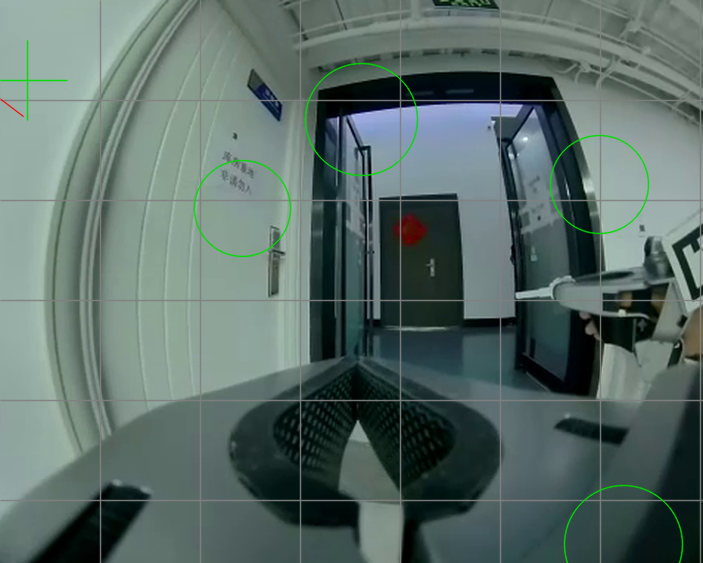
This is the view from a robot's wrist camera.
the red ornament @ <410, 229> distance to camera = 3.48 meters
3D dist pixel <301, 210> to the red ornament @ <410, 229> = 2.66 meters
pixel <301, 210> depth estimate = 1.17 meters
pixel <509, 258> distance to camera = 3.12 meters
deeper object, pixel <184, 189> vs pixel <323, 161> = pixel <323, 161>
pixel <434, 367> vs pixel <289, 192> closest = pixel <289, 192>
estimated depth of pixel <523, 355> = 1.64 meters
